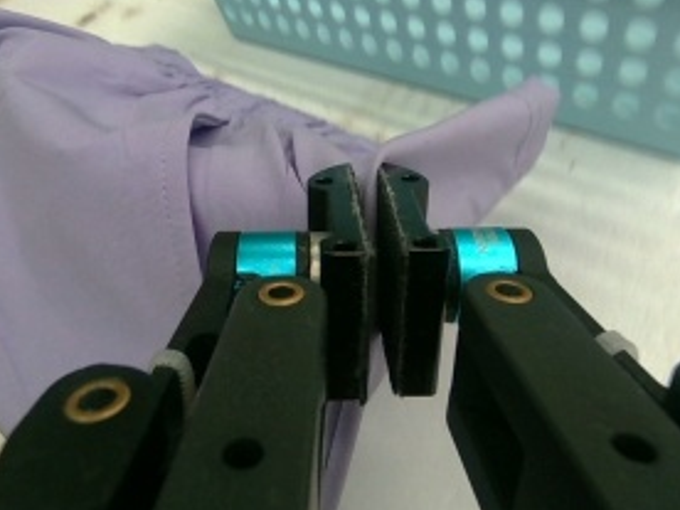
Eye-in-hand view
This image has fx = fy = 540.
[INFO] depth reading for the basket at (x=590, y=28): 18.3 centimeters
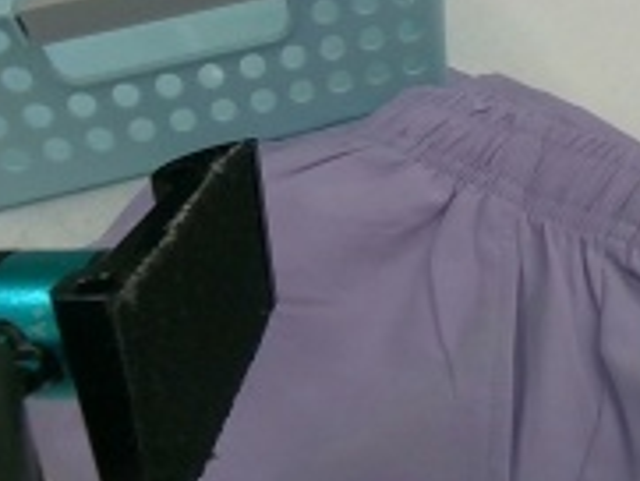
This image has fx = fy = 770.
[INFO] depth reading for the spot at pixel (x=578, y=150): 24.1 centimeters
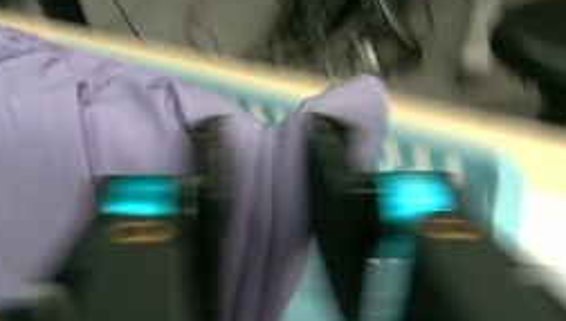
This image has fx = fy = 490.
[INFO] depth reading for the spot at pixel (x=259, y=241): 9.8 centimeters
